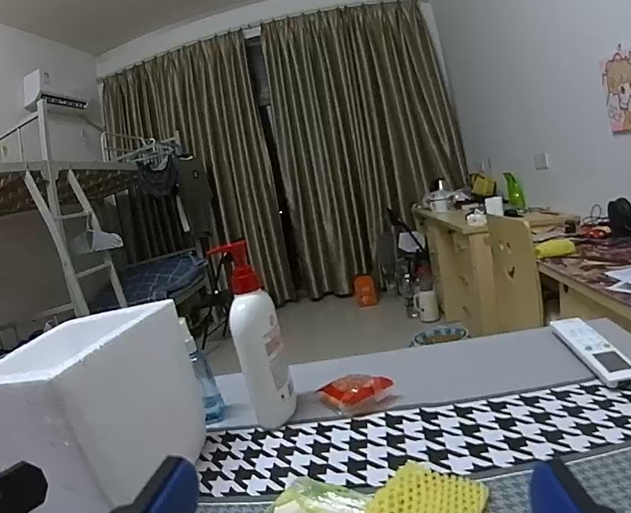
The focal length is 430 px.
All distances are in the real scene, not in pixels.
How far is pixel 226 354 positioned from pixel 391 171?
2.08 metres

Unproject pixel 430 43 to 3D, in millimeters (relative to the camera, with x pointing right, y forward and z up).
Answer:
(962, 3477, 1994)

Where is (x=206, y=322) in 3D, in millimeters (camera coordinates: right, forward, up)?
(-959, 3635, -548)

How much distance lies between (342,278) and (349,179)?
34.74 inches

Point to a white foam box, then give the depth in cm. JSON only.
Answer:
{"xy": [84, 411], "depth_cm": 25.5}

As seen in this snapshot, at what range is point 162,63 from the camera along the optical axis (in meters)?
3.73

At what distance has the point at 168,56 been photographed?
3.71 m

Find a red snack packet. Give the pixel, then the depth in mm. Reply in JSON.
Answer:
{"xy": [356, 390], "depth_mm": 422}

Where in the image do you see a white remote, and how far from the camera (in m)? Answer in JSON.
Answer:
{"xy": [596, 352], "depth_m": 0.395}

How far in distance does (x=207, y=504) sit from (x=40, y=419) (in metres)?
0.16

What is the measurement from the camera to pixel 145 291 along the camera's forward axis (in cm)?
316.2

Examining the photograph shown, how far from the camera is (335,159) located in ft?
12.16

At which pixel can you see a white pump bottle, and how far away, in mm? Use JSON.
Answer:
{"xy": [260, 348], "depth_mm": 410}

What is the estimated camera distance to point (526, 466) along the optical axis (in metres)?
0.27

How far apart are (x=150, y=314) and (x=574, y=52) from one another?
71.99 inches

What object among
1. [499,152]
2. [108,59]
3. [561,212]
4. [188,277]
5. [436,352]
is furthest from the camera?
[108,59]

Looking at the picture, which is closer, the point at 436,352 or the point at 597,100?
the point at 436,352

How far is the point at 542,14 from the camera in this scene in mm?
1563

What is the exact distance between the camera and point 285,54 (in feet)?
11.88

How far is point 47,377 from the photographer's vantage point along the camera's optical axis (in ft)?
0.79

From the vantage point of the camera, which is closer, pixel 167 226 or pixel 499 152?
pixel 499 152
